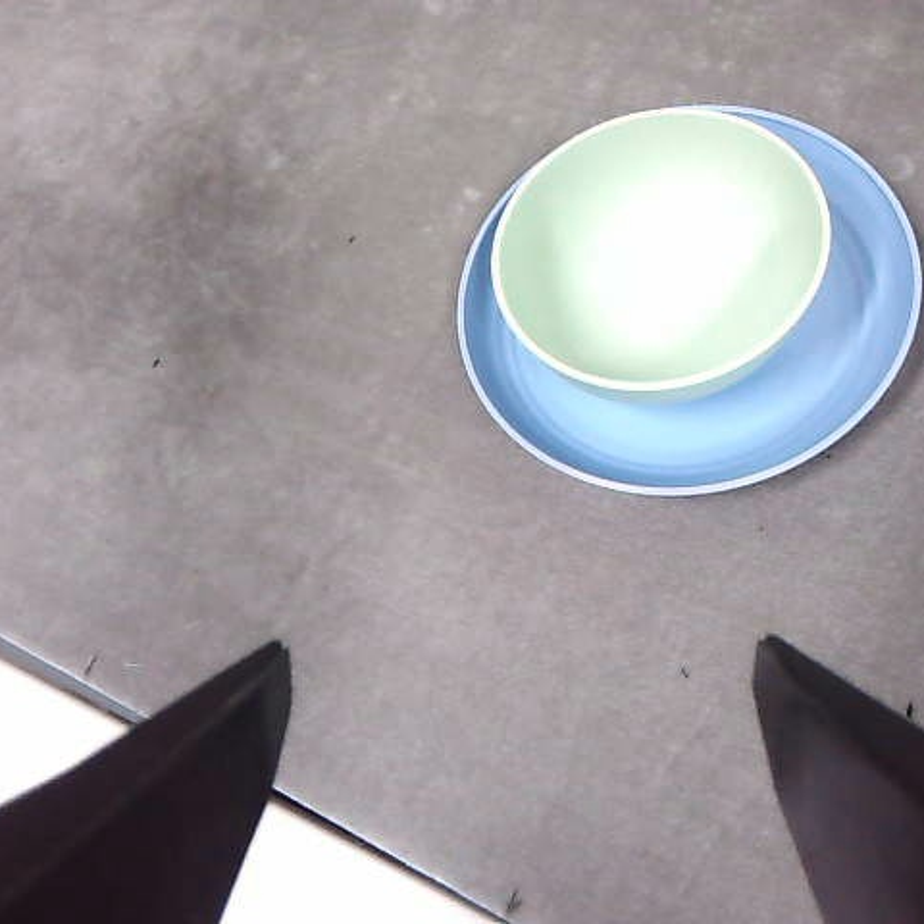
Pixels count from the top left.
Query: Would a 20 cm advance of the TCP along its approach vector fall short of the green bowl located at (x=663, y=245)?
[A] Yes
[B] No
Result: [A]
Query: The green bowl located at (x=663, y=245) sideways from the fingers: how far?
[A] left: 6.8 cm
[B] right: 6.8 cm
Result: [B]
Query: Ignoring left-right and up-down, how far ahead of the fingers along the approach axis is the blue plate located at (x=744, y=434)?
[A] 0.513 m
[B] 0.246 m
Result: [B]
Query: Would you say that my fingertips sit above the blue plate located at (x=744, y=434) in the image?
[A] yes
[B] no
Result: [B]
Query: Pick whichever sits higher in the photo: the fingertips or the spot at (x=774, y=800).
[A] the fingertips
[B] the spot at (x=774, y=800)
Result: [A]
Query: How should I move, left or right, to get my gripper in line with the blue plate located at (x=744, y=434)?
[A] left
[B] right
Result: [B]
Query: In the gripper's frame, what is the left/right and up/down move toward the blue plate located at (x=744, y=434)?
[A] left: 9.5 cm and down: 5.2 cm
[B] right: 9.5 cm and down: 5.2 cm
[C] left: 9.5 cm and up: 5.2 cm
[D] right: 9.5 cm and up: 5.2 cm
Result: [B]
